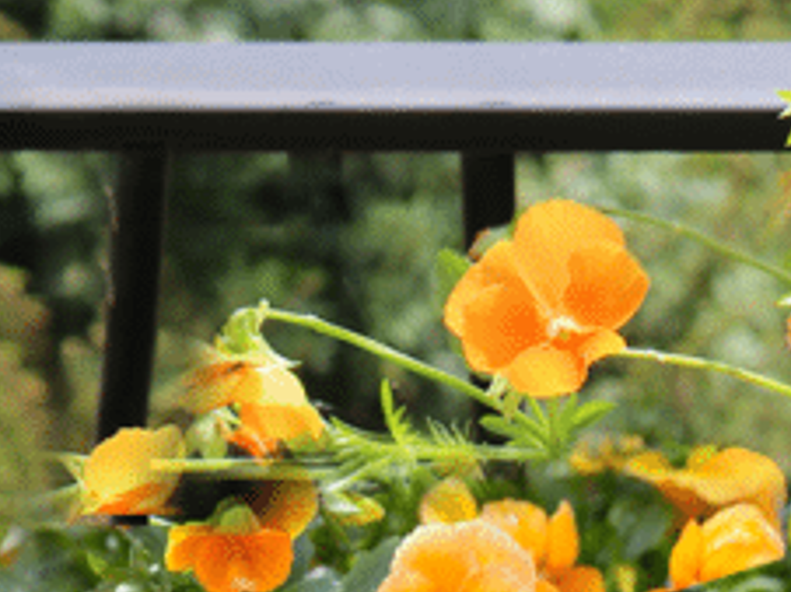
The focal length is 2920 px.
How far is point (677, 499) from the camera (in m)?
0.574
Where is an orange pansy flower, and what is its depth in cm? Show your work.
Pixel: (547, 299)
Edge pixels: (477, 369), (617, 229)
Size in the image = √((617 - 477)² + (369 - 229)²) = 198 px
Actual size ≈ 3.6 cm
Depth = focal length · actual size / size in the image = 2920 · 3.6 / 198 = 53.1 cm
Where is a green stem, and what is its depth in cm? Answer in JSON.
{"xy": [768, 387], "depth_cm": 54.9}
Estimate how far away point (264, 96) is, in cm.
68.7
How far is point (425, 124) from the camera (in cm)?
68.9
